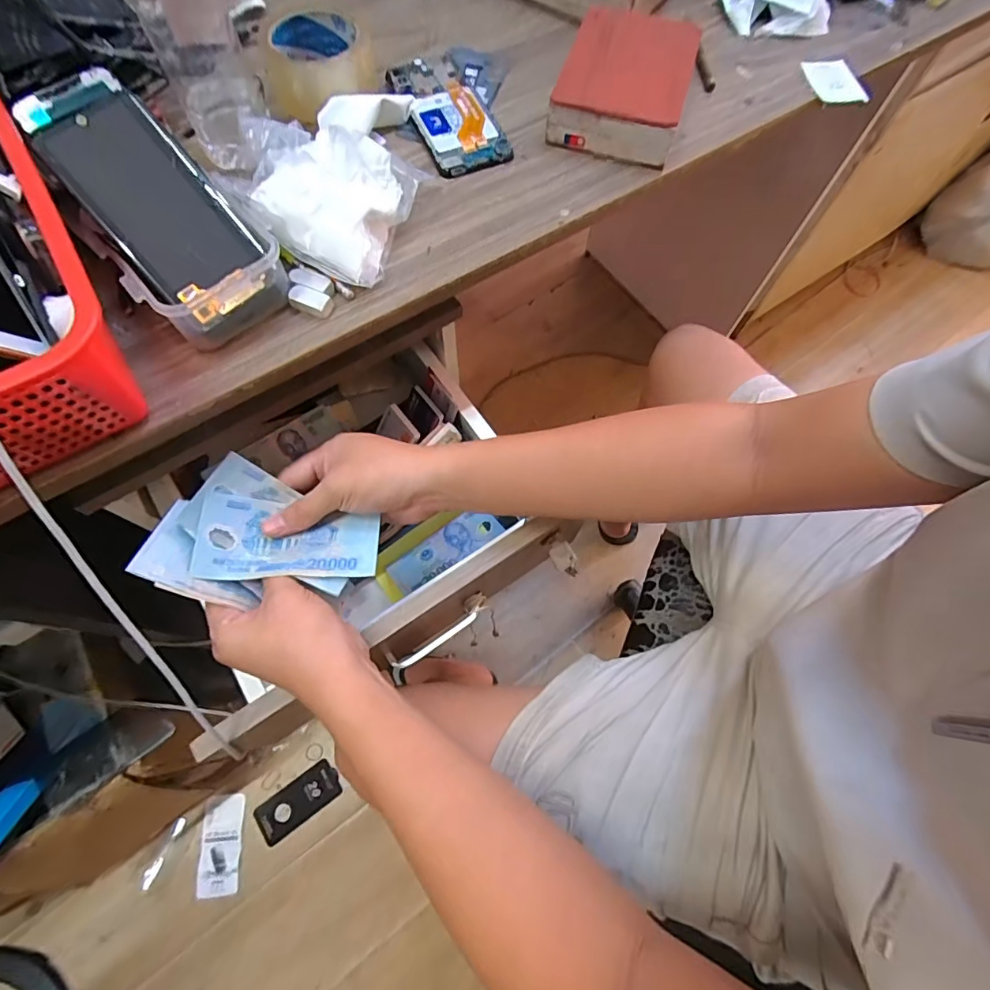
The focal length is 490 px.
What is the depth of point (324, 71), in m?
0.447
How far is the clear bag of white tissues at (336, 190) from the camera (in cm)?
40.0
